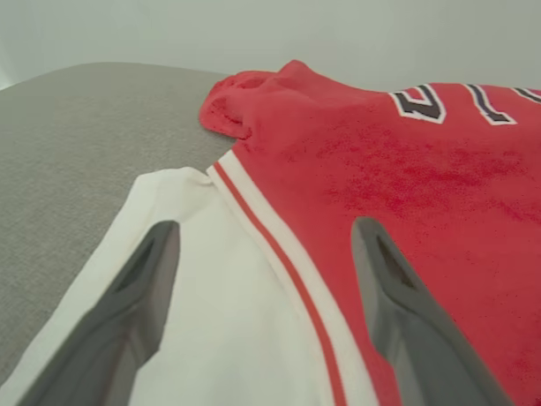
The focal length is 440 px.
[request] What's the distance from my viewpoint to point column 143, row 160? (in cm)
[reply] 28.4 cm
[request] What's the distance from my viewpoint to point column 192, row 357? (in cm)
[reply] 15.4 cm
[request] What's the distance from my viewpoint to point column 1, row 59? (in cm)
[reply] 102.4 cm
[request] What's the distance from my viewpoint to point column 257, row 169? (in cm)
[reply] 22.4 cm
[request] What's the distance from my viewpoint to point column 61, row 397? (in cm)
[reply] 6.6 cm
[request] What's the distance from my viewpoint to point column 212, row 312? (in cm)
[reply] 16.8 cm
